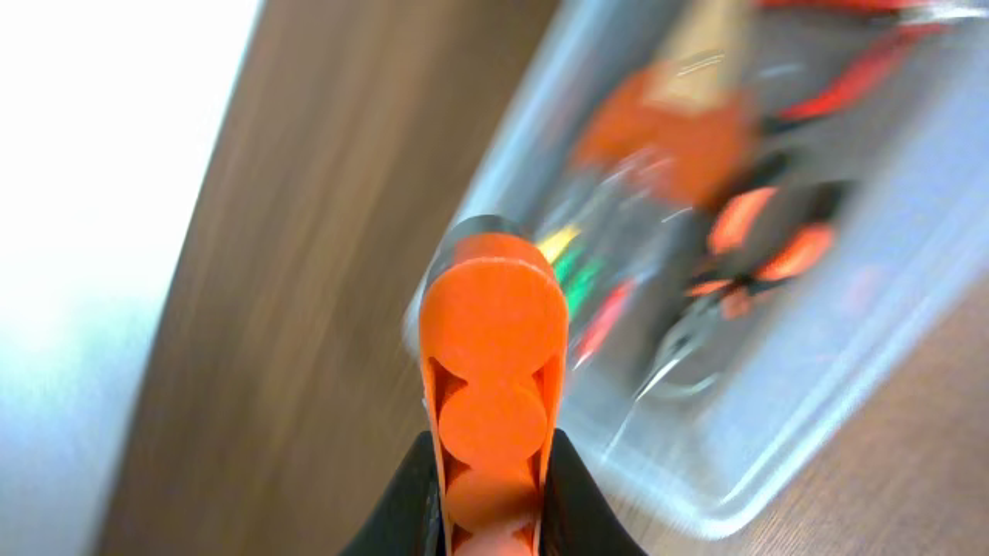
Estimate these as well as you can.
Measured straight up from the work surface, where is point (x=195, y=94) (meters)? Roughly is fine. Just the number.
0.03

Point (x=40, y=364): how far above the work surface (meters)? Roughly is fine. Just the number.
0.09

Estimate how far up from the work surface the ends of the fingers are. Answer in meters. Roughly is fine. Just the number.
0.24

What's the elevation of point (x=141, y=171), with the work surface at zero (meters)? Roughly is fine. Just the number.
0.05

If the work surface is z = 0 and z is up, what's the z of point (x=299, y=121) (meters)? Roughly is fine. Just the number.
0.00

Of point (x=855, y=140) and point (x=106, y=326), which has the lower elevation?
point (x=855, y=140)

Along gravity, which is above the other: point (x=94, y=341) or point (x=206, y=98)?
point (x=94, y=341)

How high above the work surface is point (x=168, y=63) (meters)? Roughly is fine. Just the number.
0.05

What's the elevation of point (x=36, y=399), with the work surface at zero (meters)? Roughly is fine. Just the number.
0.09

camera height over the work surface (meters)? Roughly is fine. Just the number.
0.33

